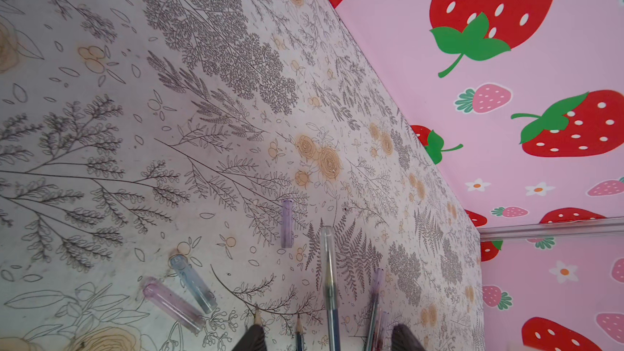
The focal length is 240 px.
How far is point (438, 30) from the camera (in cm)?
40.1
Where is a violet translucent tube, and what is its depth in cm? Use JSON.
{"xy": [184, 312], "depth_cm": 17.0}
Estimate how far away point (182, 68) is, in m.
0.200
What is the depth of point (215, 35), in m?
0.227
